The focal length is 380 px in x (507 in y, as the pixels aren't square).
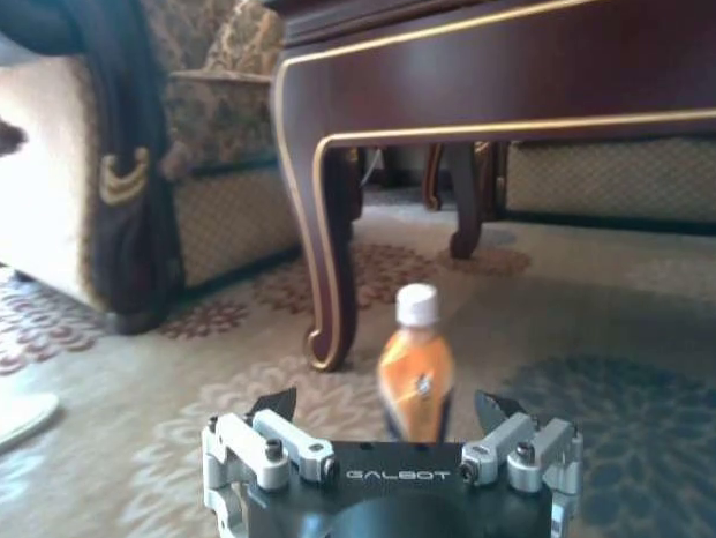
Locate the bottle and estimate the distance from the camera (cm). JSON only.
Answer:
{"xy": [416, 368], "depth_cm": 30.3}

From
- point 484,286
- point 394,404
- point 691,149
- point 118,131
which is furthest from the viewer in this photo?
point 691,149

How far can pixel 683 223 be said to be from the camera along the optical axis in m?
1.251

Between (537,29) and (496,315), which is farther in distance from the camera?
(496,315)

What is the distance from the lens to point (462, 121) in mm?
473

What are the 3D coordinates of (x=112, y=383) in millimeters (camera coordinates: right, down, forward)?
(-448, 158, 693)

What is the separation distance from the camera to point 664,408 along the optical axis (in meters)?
0.527

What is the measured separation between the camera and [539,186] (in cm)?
148.8

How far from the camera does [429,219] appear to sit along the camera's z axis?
1722mm

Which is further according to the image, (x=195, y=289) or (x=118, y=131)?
(x=195, y=289)

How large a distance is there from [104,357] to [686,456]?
988 mm

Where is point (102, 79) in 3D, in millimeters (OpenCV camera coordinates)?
(-524, -291, 785)

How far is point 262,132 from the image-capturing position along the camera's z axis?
41.77 inches

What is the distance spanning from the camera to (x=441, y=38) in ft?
1.546

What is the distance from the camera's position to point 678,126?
1.158 ft

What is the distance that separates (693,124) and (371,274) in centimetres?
82.5

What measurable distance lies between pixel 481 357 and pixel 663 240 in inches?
38.04

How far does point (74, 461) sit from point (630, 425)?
77.2 cm
